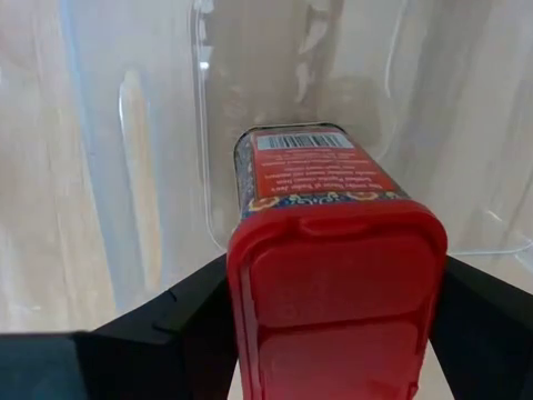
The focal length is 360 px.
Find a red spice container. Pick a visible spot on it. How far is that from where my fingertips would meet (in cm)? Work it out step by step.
Where the fingertips would meet: at (329, 266), depth ~ 11.0 cm
Red spice container: at (339, 243), depth ~ 7.2 cm
Ahead = object depth - fingertip depth = 7.2 - 11.0 = -3.8 cm
Right of the fingertips ~ -0.1 cm
Down from the fingertips ~ -1.1 cm
Straight-line distance = sqrt(ahead**2 + right**2 + down**2) = sqrt((-3.8)**2 + (-0.1)**2 + (-1.1)**2) = 4.0 cm
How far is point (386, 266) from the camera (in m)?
0.076
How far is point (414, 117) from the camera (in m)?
0.152
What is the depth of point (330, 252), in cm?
7.3
